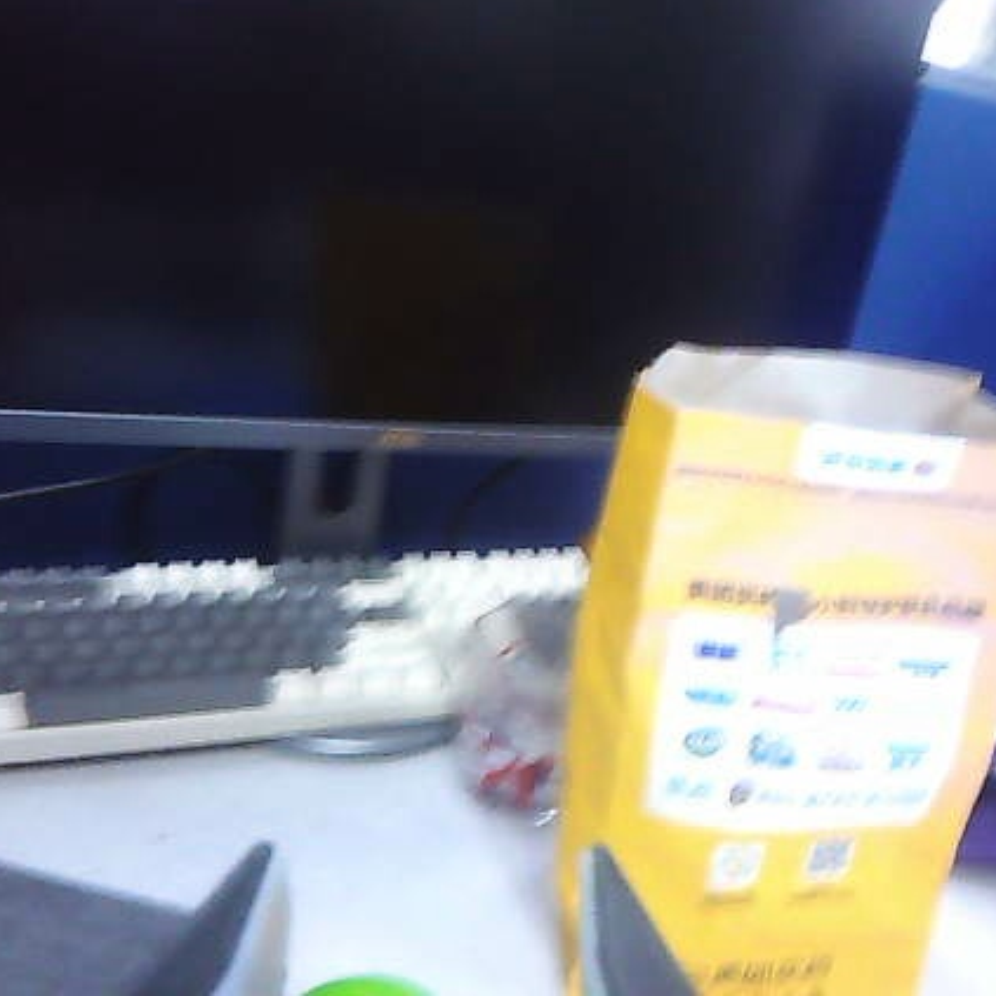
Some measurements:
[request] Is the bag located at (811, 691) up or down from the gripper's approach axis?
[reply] Move down.
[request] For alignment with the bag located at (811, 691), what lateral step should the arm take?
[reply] That's 11.0 cm to the right.
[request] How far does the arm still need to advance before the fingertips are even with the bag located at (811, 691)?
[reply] It's 24.0 cm.
